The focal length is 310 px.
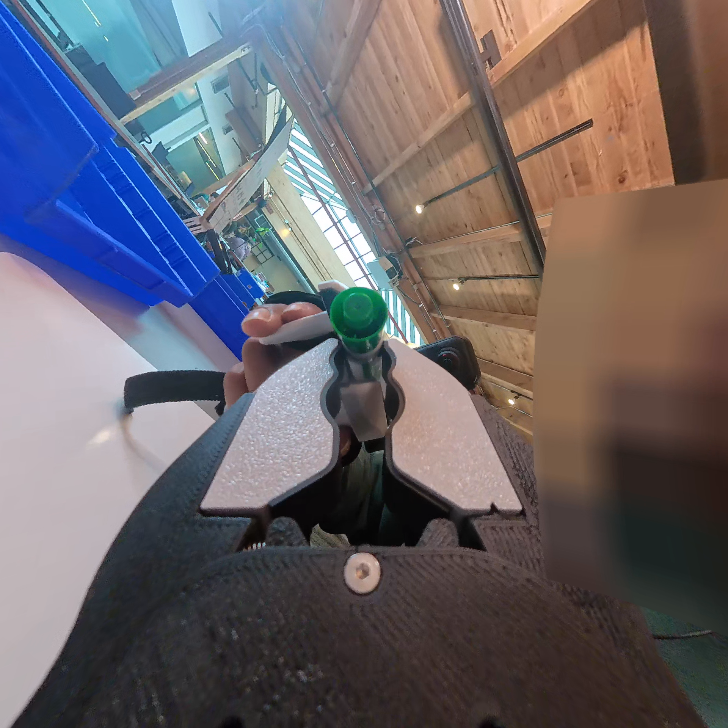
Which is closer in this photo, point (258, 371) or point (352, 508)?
point (258, 371)

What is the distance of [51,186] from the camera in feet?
0.750

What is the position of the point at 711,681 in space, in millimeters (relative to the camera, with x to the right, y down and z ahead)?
(203, 185, 178)

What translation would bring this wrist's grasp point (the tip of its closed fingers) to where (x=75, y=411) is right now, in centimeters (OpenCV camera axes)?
(-17.3, 3.7, 3.9)

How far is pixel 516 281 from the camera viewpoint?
12.658 feet

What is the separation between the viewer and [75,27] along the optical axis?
12.433 feet

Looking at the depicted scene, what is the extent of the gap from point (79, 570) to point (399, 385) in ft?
0.515

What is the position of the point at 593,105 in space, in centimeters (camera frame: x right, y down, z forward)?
(160.2, -180.6, 213.5)

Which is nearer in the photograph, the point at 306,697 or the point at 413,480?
the point at 306,697

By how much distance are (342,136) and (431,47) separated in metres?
2.282

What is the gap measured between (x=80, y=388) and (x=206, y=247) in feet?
4.707

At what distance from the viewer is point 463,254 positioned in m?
4.417

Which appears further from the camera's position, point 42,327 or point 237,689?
point 42,327

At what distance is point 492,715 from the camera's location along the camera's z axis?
3.7cm

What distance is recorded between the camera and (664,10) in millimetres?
1031

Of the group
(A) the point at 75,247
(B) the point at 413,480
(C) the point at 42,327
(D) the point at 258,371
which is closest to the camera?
(B) the point at 413,480

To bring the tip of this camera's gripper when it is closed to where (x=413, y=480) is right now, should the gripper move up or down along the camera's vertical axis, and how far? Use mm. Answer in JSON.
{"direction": "down", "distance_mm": 35}

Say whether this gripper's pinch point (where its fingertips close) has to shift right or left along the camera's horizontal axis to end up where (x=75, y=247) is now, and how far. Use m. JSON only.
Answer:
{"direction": "left", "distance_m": 0.255}

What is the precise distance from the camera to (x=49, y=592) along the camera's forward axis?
11.6 cm

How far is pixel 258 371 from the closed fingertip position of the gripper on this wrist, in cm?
7.5

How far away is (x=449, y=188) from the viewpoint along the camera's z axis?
12.505 feet

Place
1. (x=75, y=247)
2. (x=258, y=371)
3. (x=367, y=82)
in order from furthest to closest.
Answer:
(x=367, y=82) → (x=75, y=247) → (x=258, y=371)

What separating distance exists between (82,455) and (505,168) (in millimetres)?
3096

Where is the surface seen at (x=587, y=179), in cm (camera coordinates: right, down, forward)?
(180.1, -148.6, 246.5)

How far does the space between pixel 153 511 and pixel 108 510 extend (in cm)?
14.1

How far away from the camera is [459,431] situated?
0.270 feet

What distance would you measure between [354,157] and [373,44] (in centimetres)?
159.9
